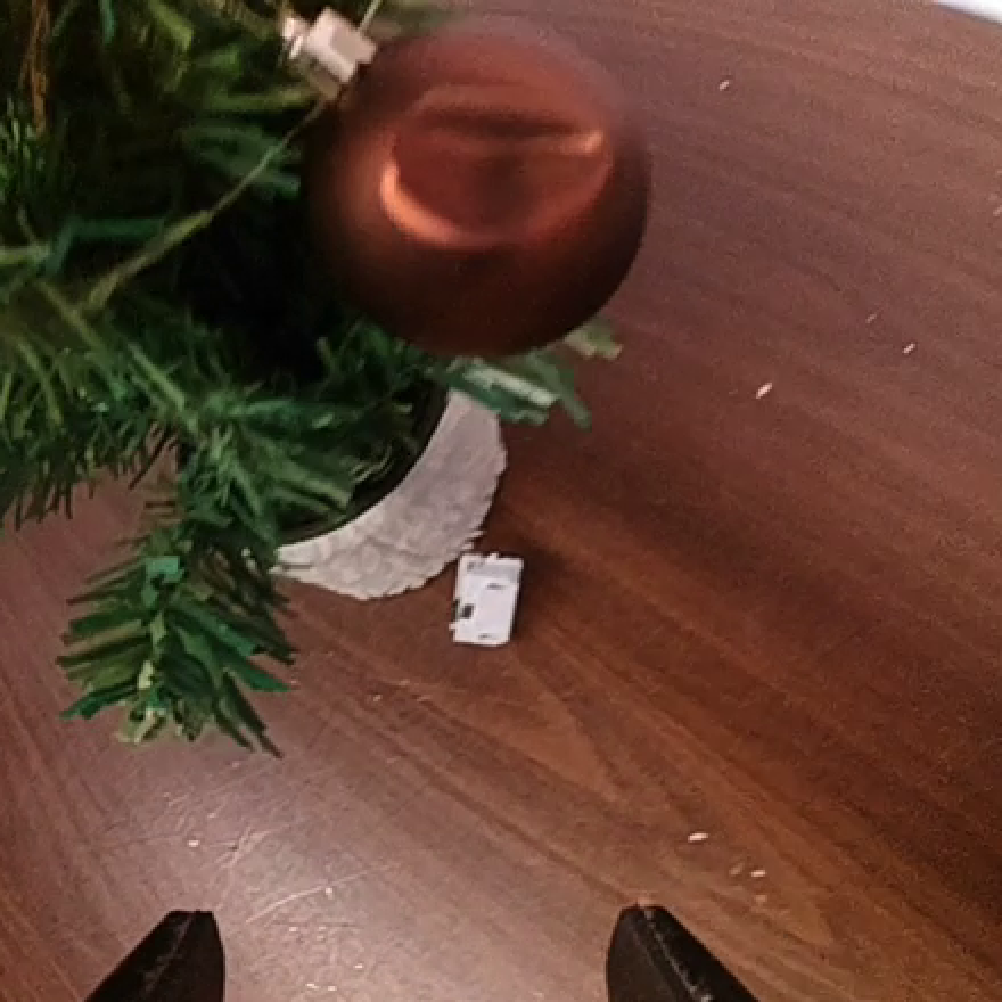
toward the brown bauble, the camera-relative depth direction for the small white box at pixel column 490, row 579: closer
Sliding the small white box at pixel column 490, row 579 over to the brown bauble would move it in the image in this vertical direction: up.
